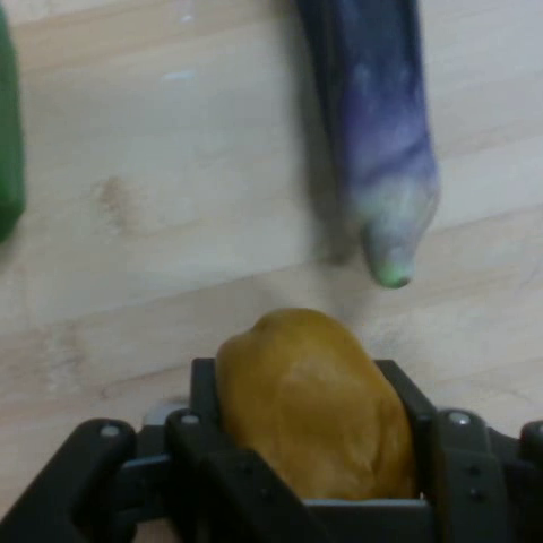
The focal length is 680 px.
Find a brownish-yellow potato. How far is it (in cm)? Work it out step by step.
Pixel: (306, 398)
Edge pixels: (221, 409), (400, 401)
Apparent size = √((400 − 221)² + (409 − 401)²) = 179 px
Actual size ≈ 3.9 cm
Depth = focal length × actual size ÷ apparent size = 680 × 3.9 ÷ 179 = 14.8 cm
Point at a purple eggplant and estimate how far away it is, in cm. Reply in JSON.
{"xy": [365, 42], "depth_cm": 22.0}
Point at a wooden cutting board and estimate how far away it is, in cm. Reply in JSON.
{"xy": [177, 223], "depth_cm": 23.5}
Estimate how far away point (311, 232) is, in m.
0.23
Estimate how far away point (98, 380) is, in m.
0.22
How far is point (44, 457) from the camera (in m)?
0.21
